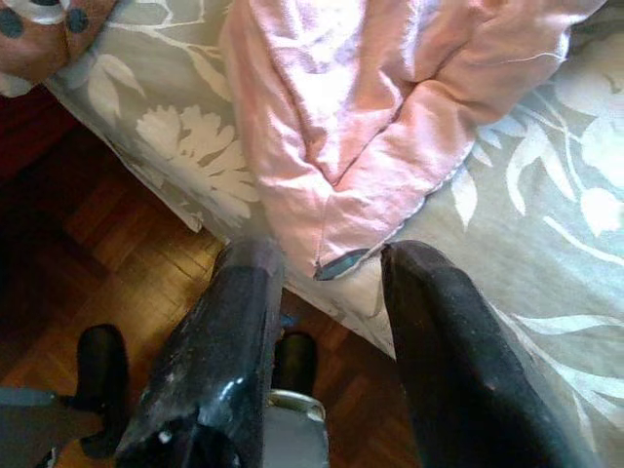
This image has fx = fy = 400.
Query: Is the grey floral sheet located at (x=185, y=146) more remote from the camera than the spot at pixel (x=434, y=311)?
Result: yes
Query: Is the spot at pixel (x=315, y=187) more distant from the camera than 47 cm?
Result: no
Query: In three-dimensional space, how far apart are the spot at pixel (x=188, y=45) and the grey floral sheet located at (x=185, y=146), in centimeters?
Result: 6.5 cm
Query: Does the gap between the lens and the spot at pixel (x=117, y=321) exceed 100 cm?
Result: no
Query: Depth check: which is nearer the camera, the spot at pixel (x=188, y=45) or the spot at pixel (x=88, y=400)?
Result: the spot at pixel (x=188, y=45)
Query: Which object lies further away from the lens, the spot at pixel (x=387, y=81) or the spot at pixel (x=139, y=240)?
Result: the spot at pixel (x=139, y=240)
